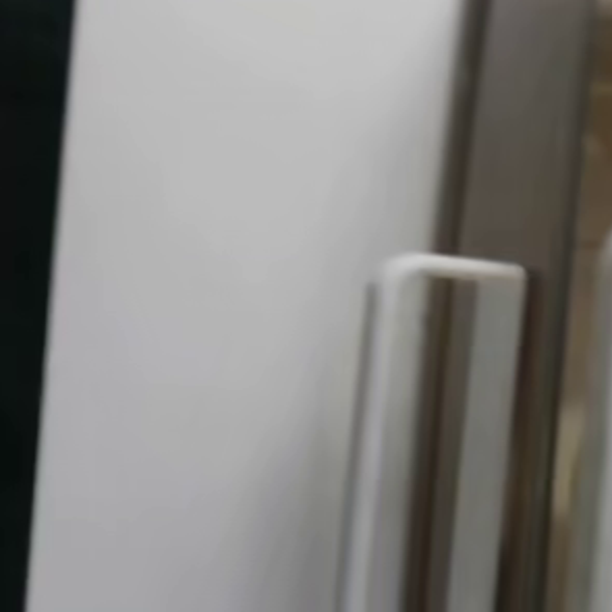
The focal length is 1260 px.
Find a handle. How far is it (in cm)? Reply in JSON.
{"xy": [488, 409], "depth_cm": 30.0}
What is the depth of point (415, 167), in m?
0.36
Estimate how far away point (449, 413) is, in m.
0.34
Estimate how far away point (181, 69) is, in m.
0.36
